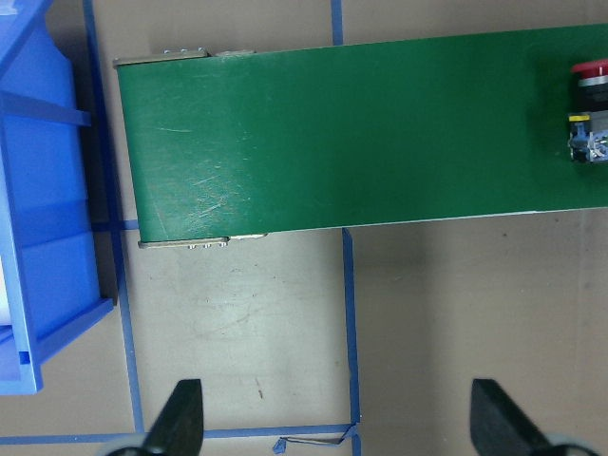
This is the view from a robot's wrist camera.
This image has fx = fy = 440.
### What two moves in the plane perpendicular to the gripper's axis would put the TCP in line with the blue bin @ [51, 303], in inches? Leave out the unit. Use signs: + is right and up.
-9.1, -1.2

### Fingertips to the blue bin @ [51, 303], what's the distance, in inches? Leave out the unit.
12.4

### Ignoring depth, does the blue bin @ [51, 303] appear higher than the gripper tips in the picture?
yes

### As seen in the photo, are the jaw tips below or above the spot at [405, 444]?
above

